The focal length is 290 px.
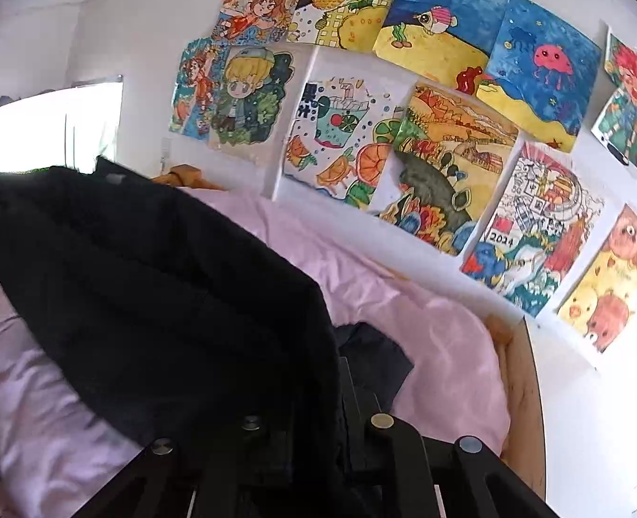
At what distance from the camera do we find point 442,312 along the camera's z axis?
0.577m

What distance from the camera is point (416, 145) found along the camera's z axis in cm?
60.7

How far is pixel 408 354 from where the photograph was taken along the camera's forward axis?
1.570 ft

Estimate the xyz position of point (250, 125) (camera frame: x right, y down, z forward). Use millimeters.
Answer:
(-194, -394, 766)

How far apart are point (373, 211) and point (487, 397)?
0.505 meters

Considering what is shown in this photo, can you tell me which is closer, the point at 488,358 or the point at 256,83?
the point at 488,358

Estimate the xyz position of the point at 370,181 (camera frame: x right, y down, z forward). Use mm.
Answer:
(128, -194, 691)

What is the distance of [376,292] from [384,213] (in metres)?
0.214

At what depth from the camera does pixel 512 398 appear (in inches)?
16.79

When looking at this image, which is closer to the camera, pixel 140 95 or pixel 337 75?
pixel 337 75

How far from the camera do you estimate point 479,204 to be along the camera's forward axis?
0.587 metres

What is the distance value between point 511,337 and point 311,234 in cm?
56.5

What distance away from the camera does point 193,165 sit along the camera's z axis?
36.00 inches

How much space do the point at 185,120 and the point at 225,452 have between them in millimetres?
1068

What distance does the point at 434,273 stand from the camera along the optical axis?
0.703 metres

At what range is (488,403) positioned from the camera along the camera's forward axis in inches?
14.54

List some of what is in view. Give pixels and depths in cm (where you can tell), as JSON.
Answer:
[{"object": "pink cover", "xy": [437, 341], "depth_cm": 49.6}, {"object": "wooden end board", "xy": [523, 402], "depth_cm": 39.1}, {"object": "garment", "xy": [154, 284]}]

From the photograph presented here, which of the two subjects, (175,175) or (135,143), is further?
(135,143)
